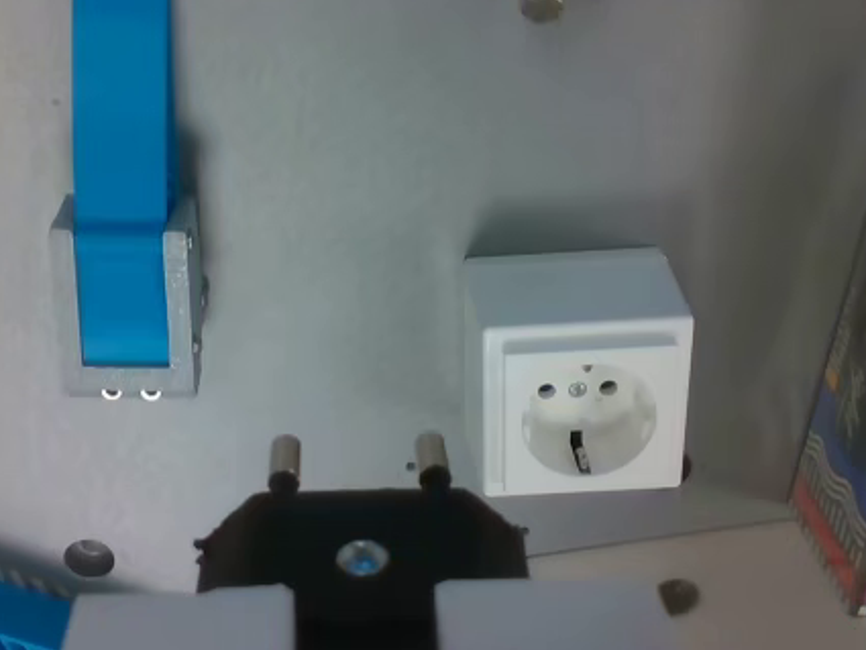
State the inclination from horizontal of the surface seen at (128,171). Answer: About 19 deg.
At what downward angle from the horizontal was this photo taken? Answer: About 60 deg.
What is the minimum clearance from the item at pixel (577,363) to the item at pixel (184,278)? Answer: About 3.1 inches.
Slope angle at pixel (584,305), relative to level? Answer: About 87 deg.
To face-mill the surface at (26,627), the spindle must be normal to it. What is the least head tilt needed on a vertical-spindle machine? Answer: About 89 deg.
